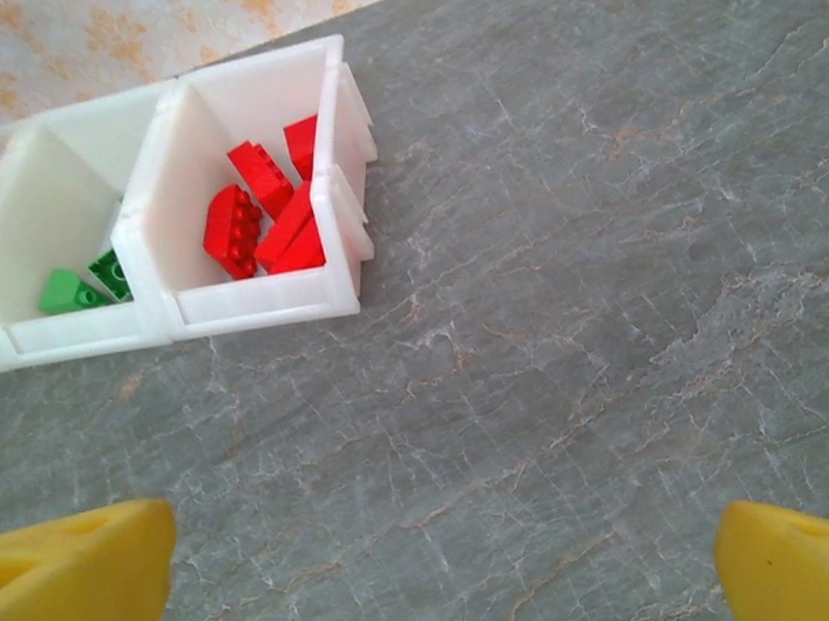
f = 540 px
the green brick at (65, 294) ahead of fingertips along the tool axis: 25.5 cm.
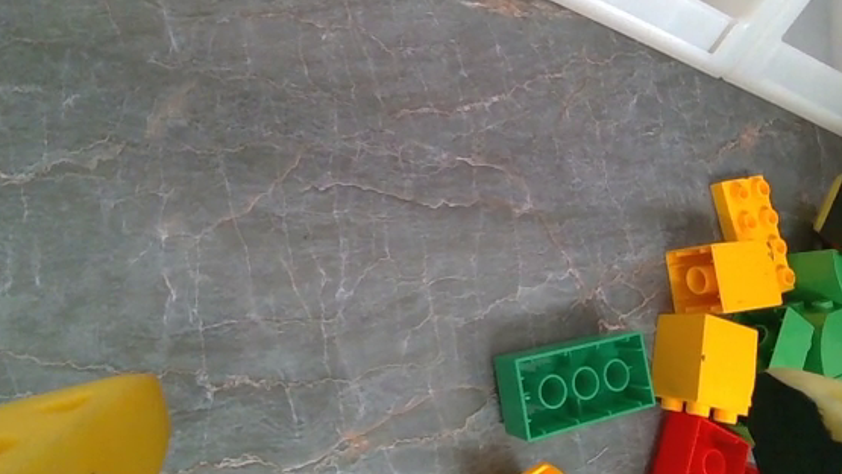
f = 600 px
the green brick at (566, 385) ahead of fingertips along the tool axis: 11.5 cm.
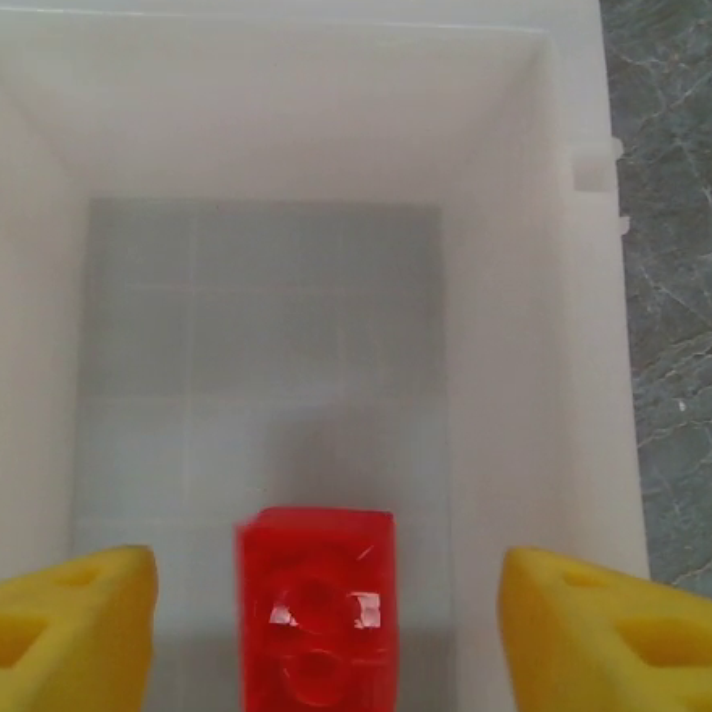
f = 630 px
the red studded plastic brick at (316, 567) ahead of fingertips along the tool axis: 2.5 cm.
